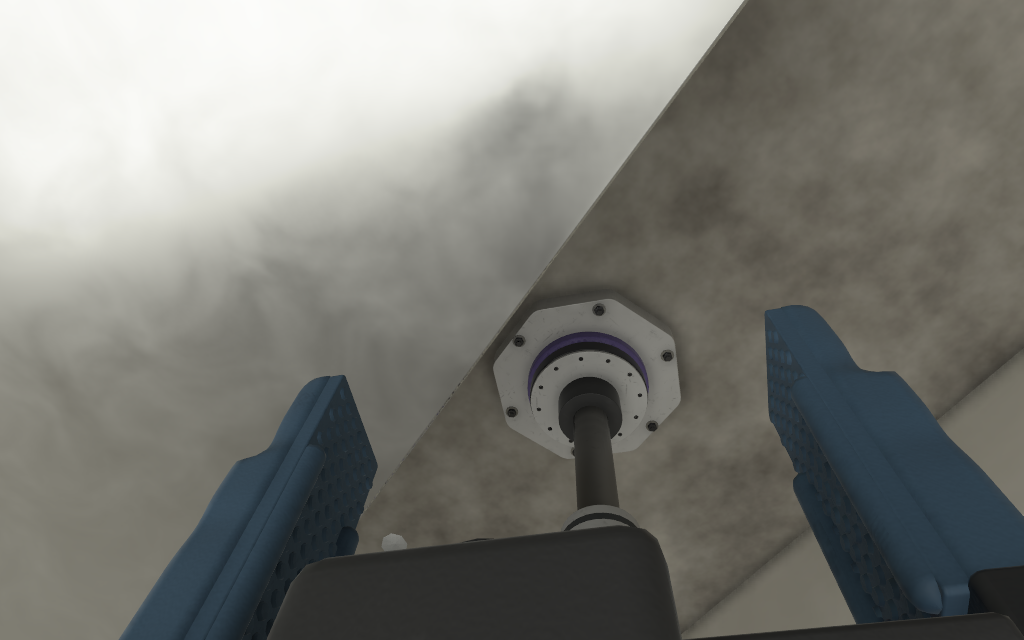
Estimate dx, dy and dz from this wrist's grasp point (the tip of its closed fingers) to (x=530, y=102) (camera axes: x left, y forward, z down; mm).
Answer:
(3, 113, -105)

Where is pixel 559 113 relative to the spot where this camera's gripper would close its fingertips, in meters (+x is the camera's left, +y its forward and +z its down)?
(-0.009, 0.114, -0.101)

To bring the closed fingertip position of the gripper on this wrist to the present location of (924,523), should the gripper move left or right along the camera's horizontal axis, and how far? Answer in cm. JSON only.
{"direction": "right", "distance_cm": 4.3}

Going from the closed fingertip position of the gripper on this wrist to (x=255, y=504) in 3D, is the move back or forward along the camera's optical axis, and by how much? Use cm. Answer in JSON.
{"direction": "back", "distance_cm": 3.9}

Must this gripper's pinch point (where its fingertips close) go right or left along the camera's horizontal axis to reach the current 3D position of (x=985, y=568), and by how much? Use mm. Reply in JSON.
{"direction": "right", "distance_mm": 45}

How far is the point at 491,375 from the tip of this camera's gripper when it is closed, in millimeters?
1231

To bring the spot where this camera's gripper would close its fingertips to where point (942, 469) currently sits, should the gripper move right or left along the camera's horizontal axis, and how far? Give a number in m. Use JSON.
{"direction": "right", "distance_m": 0.049}

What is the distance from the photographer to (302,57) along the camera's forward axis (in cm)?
26.7

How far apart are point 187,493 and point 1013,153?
133.0cm

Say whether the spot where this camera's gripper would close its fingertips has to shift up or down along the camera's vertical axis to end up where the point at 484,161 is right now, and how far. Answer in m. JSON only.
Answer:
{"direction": "up", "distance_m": 0.084}

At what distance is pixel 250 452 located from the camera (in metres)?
0.358

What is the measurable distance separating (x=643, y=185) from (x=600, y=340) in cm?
29.2

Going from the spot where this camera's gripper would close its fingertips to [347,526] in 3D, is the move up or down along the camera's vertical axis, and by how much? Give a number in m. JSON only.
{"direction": "down", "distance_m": 0.027}

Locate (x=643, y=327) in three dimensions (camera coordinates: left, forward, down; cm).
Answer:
(-24.8, 126.3, 1.4)

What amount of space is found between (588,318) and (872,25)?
2.161 ft

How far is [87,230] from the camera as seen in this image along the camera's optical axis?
0.305 m

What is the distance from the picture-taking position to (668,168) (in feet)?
3.849

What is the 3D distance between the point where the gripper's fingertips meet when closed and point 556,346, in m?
1.111

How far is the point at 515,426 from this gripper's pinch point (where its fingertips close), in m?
1.240

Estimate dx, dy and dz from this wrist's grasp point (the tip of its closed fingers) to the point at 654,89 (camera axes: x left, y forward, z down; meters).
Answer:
(-0.046, 0.108, -0.108)
